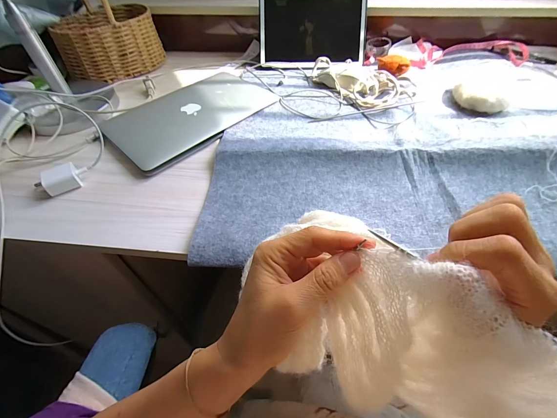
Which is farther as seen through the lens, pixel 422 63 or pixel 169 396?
pixel 422 63

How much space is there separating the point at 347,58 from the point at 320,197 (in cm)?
41.1

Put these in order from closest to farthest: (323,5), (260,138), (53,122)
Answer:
(260,138) < (53,122) < (323,5)

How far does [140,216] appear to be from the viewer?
16.08 inches

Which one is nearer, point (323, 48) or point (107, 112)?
point (107, 112)

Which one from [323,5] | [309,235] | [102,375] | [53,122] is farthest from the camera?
[323,5]

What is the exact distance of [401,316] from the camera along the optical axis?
175 mm

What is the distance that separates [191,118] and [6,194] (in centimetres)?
30.1

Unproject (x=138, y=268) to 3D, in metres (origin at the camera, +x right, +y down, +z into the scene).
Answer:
(-0.244, 0.104, 0.499)

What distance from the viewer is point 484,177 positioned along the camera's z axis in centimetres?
41.4

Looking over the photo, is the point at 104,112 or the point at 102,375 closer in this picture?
the point at 102,375

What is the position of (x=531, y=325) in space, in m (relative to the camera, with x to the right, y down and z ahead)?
(0.143, 0.065, 0.159)

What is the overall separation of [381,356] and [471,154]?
367mm

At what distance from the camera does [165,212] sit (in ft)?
1.346

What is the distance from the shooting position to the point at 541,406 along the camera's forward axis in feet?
0.612

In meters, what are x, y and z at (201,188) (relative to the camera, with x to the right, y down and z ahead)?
(-0.118, -0.032, 0.441)

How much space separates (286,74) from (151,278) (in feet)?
1.714

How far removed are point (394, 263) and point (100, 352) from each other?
0.393 metres

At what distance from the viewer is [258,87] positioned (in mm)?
592

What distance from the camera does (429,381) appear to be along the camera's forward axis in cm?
22.0

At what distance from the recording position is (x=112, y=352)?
1.214 feet

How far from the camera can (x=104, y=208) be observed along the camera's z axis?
1.390 feet

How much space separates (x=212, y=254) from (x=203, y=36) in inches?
29.93
